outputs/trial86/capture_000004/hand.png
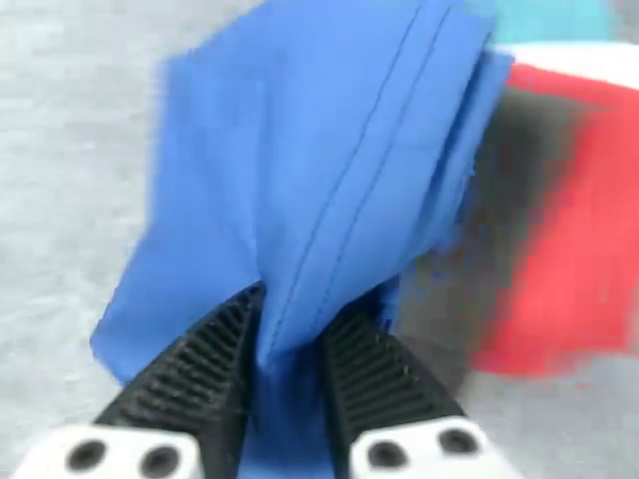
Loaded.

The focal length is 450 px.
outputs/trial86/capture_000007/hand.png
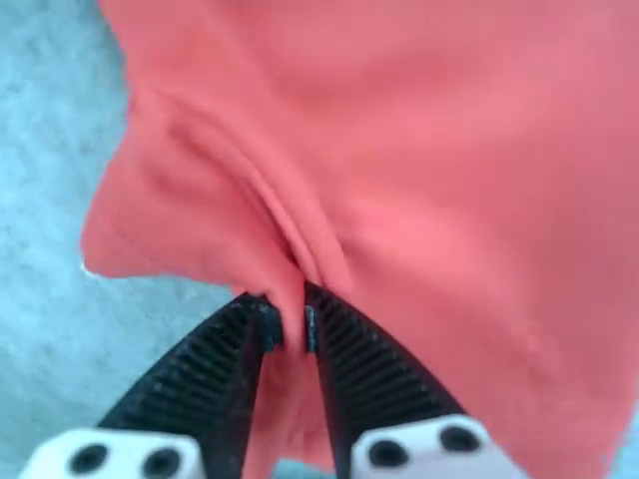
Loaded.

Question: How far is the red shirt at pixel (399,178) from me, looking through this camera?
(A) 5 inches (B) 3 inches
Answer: A

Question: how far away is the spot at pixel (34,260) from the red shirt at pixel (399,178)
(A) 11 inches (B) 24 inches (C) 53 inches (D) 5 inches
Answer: D

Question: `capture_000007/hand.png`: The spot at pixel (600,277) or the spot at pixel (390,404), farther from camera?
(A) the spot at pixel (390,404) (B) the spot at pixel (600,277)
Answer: B

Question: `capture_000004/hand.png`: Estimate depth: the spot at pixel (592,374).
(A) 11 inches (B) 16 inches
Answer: A

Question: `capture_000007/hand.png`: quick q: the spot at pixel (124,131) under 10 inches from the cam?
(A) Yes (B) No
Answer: A

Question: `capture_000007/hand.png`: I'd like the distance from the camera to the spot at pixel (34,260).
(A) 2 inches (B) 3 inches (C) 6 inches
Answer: C

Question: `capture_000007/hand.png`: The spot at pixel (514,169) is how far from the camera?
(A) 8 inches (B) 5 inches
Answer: B

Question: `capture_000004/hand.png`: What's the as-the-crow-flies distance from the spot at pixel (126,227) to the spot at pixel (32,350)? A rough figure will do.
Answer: 4 inches

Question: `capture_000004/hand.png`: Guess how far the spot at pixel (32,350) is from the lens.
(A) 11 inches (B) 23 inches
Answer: A

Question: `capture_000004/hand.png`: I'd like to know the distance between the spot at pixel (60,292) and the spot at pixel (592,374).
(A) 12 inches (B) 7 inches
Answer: A

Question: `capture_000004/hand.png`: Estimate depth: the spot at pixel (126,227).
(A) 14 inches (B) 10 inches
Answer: B

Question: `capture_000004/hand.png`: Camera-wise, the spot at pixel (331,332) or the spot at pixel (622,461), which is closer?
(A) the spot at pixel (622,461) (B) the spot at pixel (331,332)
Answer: B

